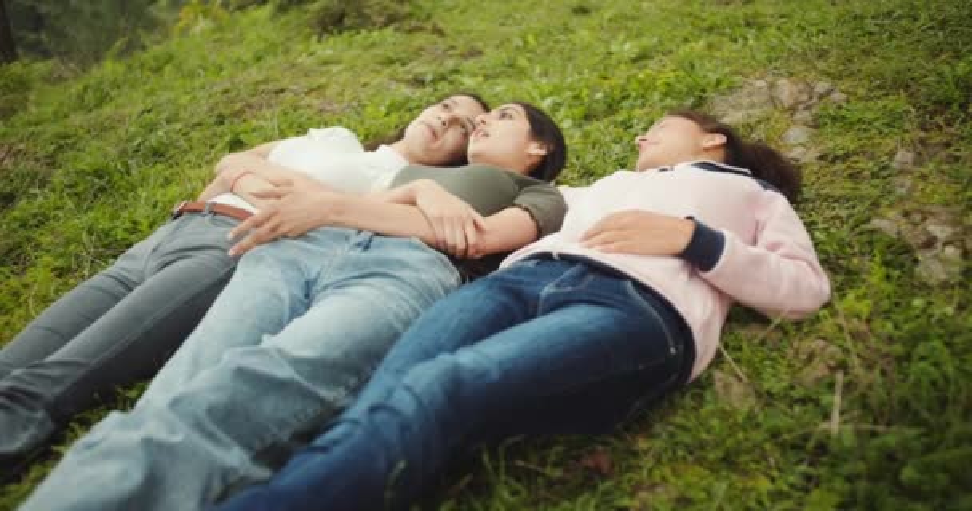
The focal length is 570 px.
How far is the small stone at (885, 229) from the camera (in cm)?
271.3
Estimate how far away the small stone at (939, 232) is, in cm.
257.0
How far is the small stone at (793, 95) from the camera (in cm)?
397.5
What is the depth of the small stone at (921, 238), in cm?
259.0
